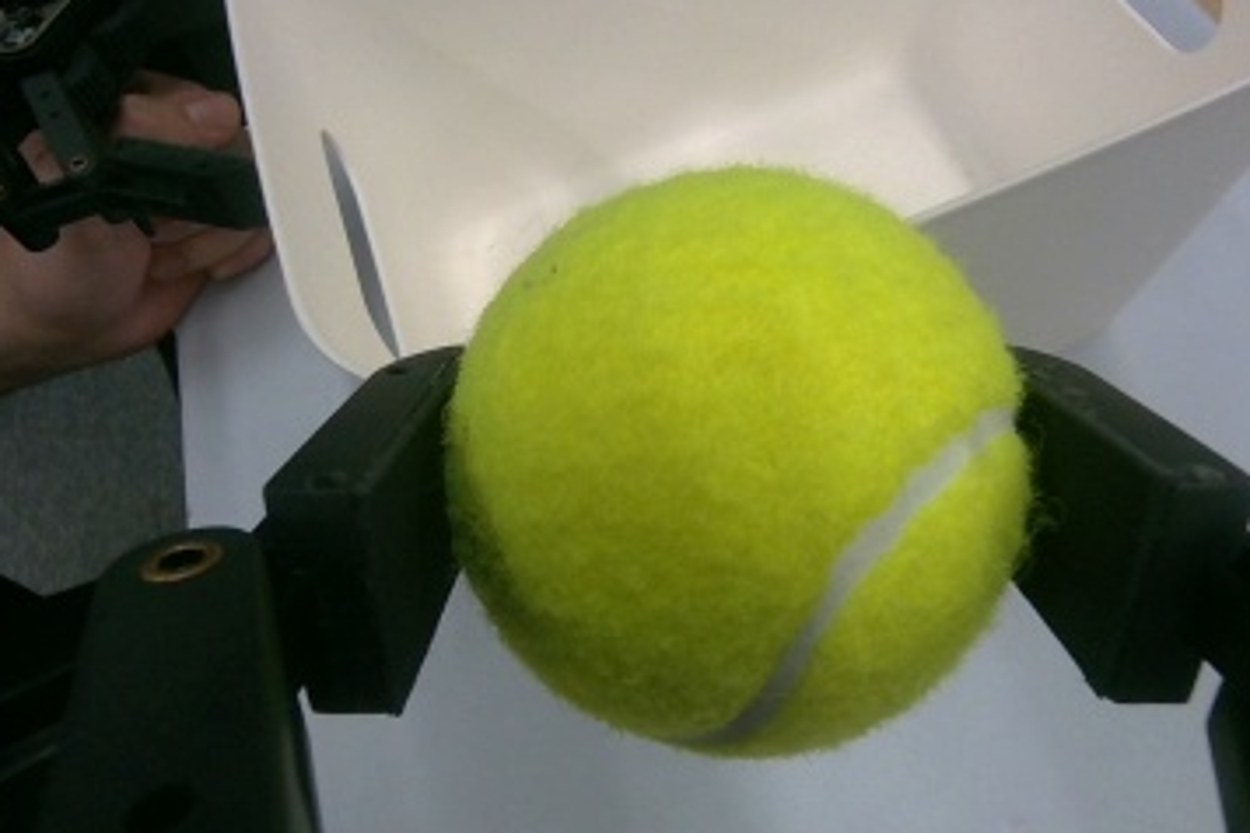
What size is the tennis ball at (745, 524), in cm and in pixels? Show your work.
Real size ≈ 6.1 cm
Opposite edges: (703, 173), (773, 754)
Size in pixels = √((773 − 703)² + (754 − 173)²) = 585 px
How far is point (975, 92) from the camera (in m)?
0.32
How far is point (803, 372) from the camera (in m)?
0.07
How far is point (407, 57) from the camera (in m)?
0.28
